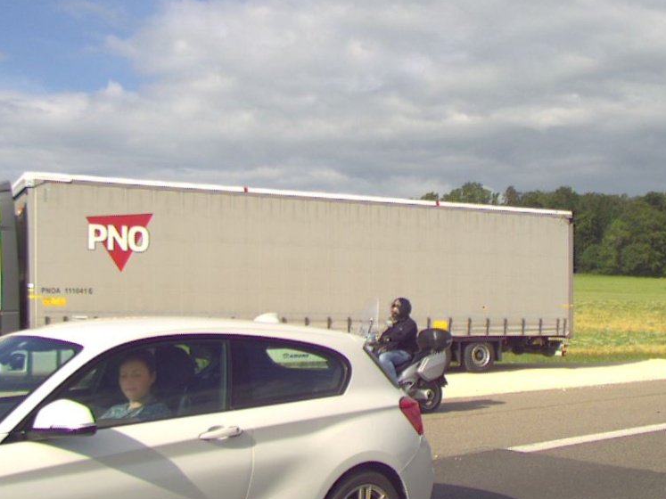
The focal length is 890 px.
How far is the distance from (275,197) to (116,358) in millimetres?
15618

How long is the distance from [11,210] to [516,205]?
39.8ft

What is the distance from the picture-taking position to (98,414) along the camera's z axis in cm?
391

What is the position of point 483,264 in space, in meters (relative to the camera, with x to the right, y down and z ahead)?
(3.69, 0.36, 21.88)

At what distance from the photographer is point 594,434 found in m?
10.7

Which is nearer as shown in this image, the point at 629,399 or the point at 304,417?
the point at 304,417

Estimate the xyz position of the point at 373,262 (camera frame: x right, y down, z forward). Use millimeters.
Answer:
(919, 291, 20493)

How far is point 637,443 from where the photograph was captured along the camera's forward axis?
9965 mm

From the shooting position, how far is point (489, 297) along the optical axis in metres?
21.9

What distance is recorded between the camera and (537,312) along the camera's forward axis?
22509 millimetres

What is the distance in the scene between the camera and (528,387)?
1741 cm

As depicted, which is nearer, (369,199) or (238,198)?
(238,198)

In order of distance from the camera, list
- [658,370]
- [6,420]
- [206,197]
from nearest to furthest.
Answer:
[6,420], [206,197], [658,370]

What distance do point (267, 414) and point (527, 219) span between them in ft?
62.4

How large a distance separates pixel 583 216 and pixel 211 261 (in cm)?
991

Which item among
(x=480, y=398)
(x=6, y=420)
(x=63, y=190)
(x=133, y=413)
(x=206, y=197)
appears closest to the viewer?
(x=6, y=420)

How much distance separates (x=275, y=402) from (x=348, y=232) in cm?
1584

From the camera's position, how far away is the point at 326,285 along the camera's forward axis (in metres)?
19.9

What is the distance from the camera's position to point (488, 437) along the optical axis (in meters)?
10.4

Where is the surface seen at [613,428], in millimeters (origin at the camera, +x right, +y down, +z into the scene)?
(3542, 2180, 11166)

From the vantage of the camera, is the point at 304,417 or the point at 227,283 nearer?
the point at 304,417

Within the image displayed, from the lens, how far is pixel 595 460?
8.83 meters

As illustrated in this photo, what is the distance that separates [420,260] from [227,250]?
4822 millimetres
